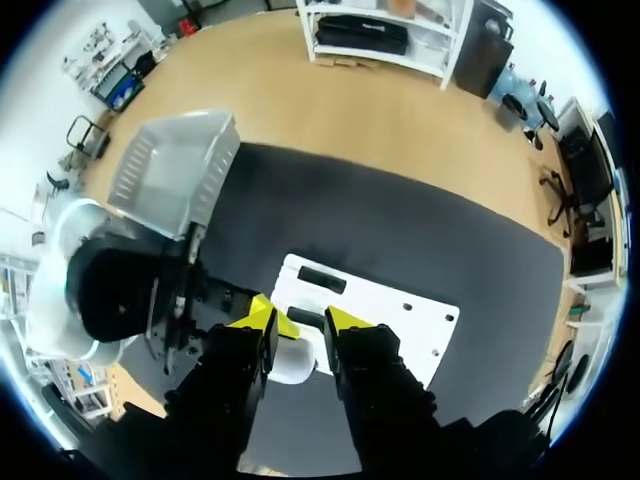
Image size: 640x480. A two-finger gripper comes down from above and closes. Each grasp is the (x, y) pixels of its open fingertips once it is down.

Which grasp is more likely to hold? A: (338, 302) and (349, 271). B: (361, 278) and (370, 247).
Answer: A

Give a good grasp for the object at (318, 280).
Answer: [[317, 293], [327, 265]]

